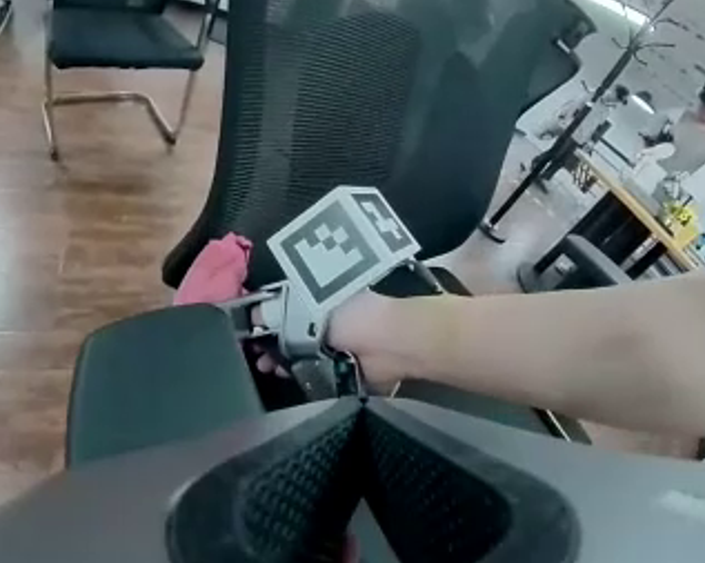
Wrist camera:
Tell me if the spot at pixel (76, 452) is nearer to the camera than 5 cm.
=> No.
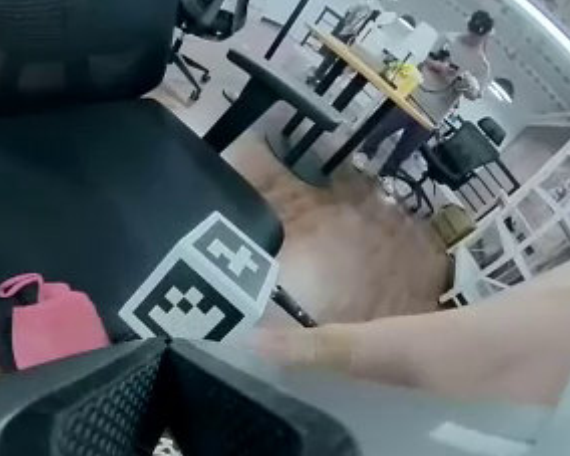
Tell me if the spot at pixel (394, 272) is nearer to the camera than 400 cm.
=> Yes.
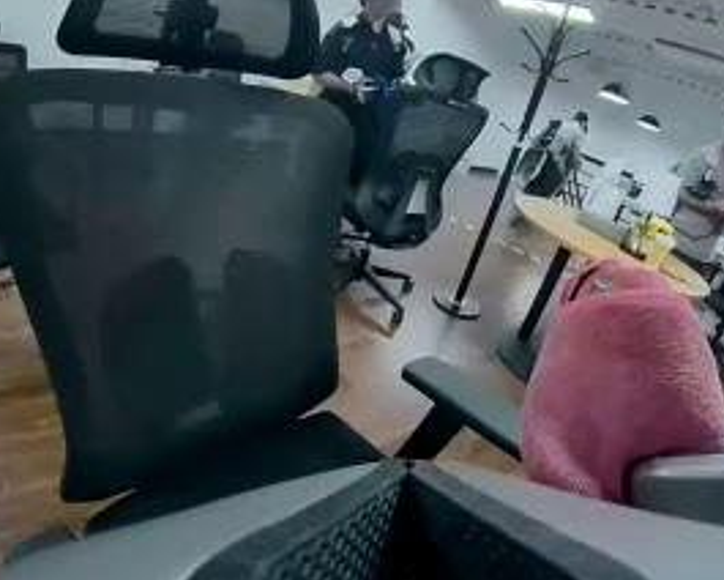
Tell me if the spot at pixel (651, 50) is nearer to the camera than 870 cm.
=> Yes.
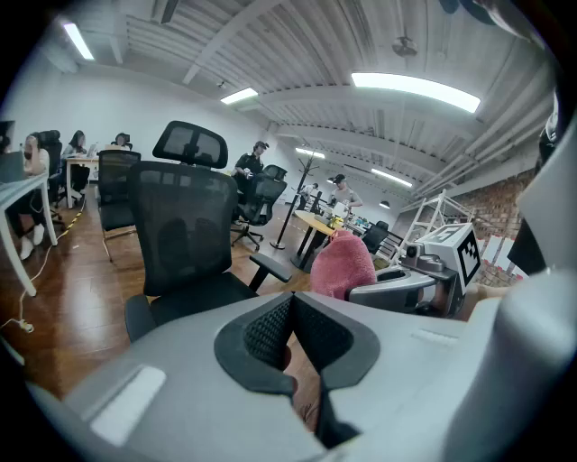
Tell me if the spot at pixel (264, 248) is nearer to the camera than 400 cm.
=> Yes.
